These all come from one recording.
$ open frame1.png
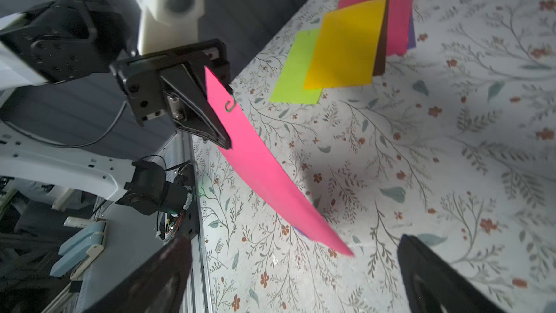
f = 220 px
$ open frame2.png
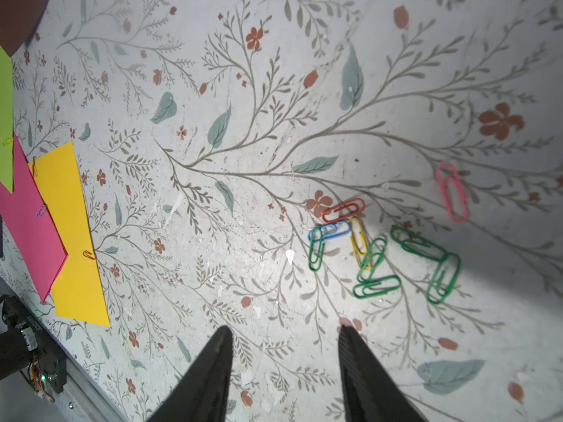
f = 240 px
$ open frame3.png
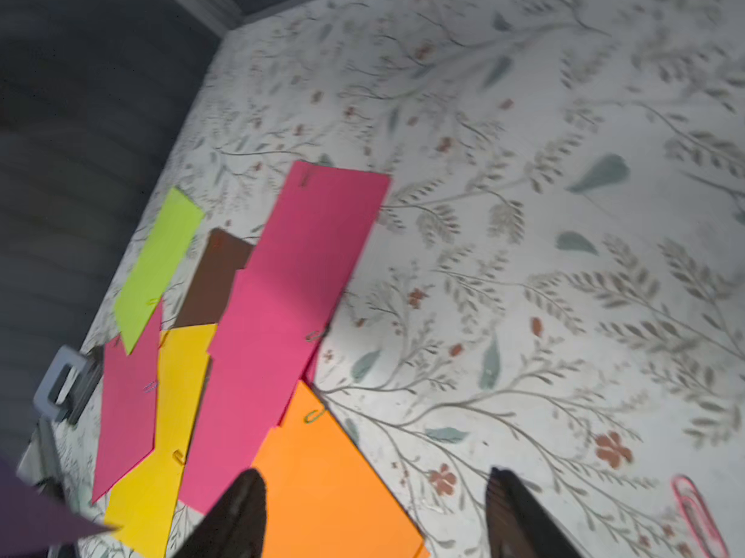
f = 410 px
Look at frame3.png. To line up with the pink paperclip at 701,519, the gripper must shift right.
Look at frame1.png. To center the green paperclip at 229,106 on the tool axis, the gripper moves 52 millimeters left and 27 millimeters up.
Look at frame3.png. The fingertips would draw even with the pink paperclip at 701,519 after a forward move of 40 millimeters.
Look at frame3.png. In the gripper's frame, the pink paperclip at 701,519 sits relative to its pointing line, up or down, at 68 millimeters down.
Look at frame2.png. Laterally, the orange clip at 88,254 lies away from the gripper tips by 240 millimeters left.
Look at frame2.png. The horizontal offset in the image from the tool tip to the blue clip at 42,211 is 340 millimeters left.
